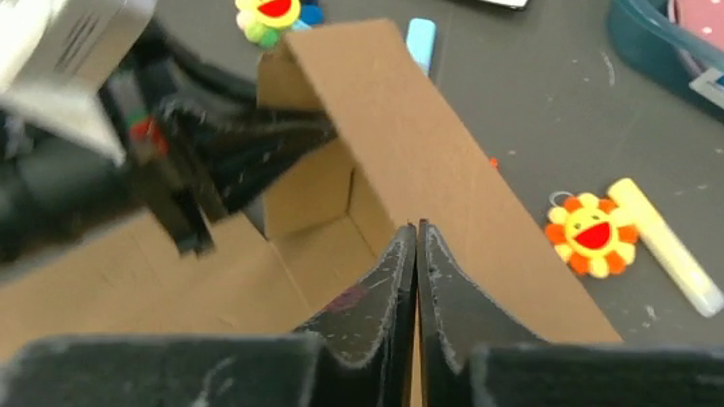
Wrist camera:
need width of the smiling sunflower toy at 591,232
(Unit: metres)
Answer:
0.065 m
Along the viewing direction, how far away is the yellow highlighter at 666,247 (metres)?
Answer:
0.399 m
Which of the cardboard at 402,165 and the smiling sunflower toy at 591,232 is the camera farther from?
Answer:
the smiling sunflower toy
please estimate depth for the light blue highlighter at 421,30
(Unit: metres)
Answer:
0.454 m
